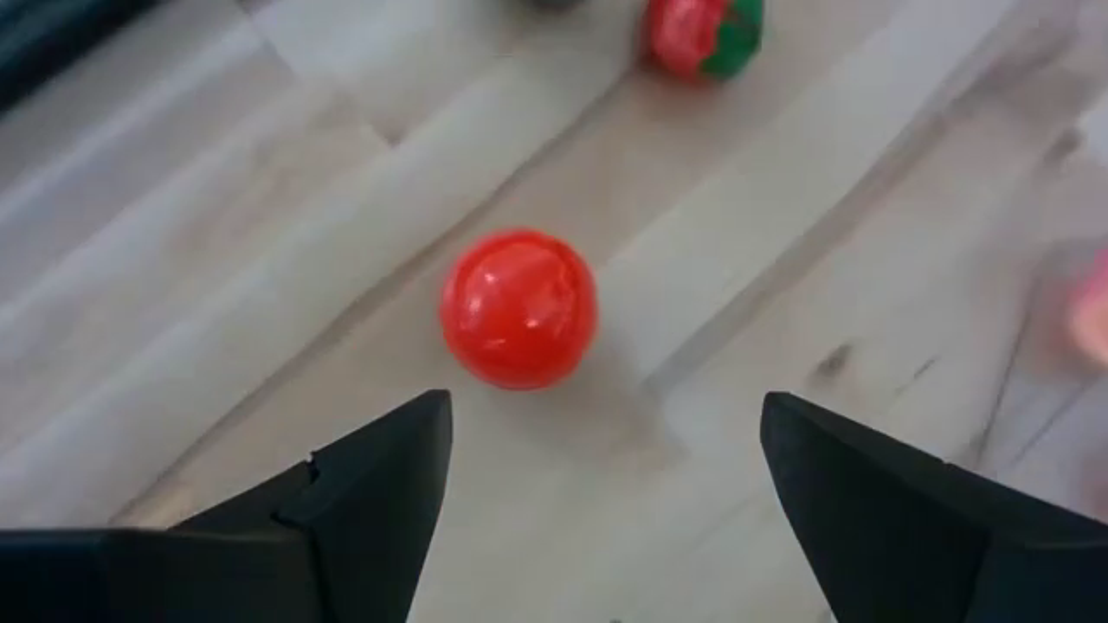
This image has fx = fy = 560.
Would shifting the red ball to the right, in the camera's view, reduce its clearance from the red pepper-like fruit near 702,32?
a: yes
b: no
Answer:
a
To put the red ball on the opposite side of the red pepper-like fruit near 702,32 in the camera's view, should it be moved left or right?
a: left
b: right
Answer:
b
